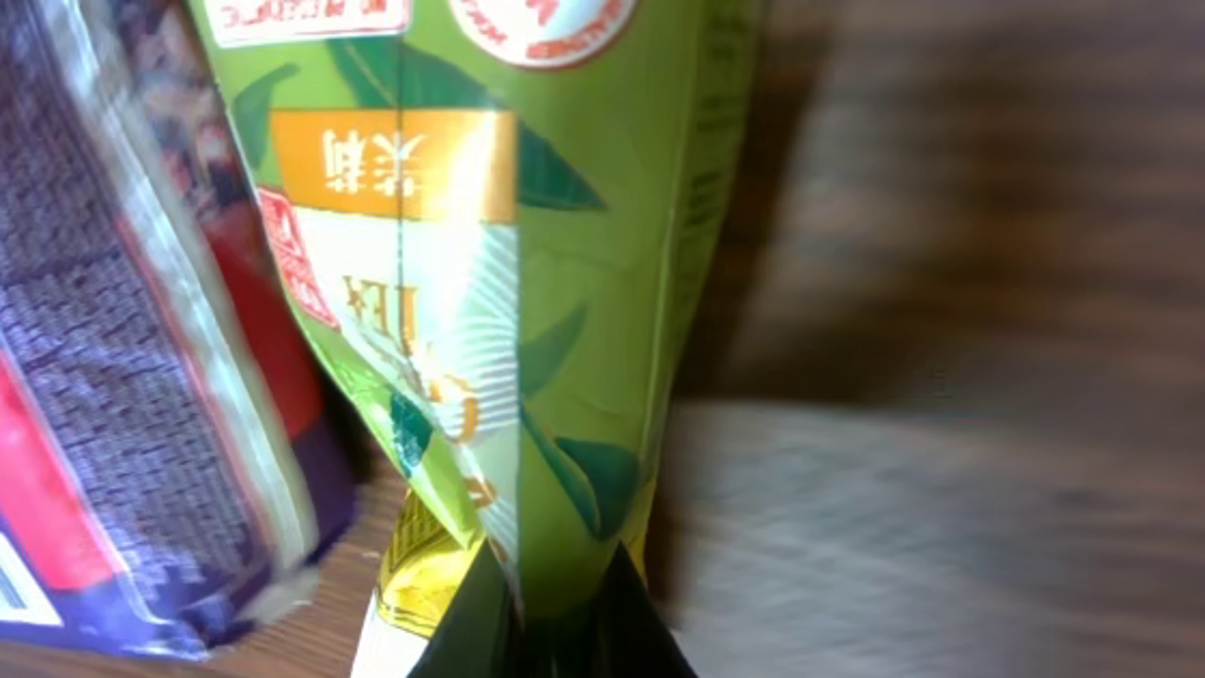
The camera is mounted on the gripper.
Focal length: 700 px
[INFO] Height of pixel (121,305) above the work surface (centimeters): 4.1
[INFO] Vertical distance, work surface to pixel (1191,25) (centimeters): 0.0
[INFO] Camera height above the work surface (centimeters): 10.5
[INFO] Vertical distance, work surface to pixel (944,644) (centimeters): 0.0
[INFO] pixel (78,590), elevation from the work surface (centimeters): 5.3
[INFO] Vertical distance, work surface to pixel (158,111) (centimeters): 3.3
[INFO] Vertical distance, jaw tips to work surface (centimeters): 3.3
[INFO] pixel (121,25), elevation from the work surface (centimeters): 3.3
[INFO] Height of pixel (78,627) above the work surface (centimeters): 5.3
